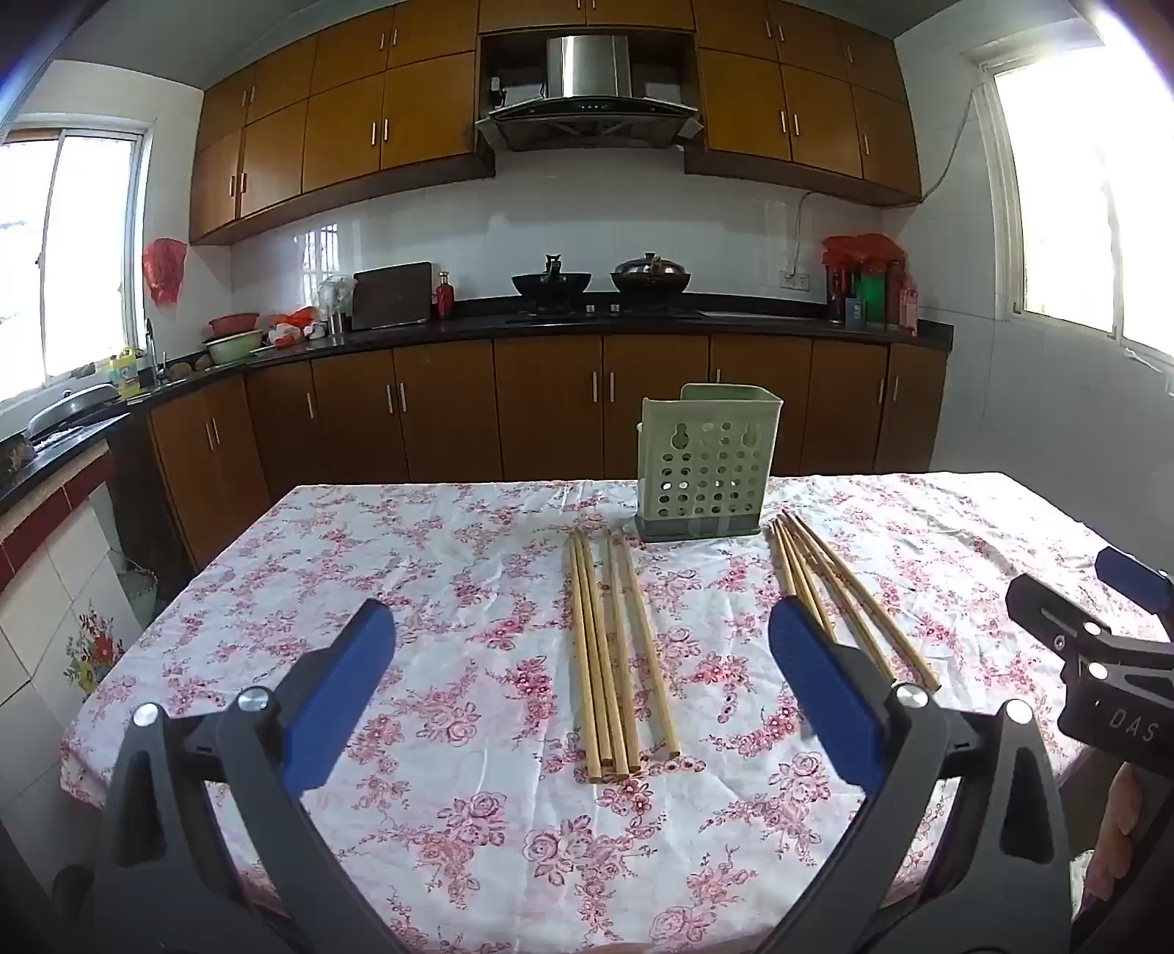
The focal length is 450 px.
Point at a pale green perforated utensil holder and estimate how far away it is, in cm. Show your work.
Position in the image: (705, 470)
Endpoints: (708, 538), (710, 383)
Apparent size = √((710 − 708)² + (538 − 383)²) = 155 px
Actual size ≈ 15.6 cm
Distance = focal length × actual size / apparent size = 450 × 15.6 / 155 = 45.3 cm
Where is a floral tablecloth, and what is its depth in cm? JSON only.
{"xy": [456, 588], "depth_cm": 37.0}
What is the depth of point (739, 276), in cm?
190.9
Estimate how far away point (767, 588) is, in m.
0.358
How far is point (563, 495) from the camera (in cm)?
53.7
